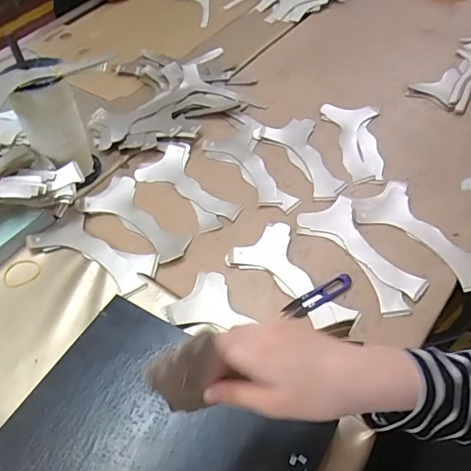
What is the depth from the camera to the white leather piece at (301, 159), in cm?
71.1
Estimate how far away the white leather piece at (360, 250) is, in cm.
59.1
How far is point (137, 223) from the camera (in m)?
0.653
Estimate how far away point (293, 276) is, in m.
0.577
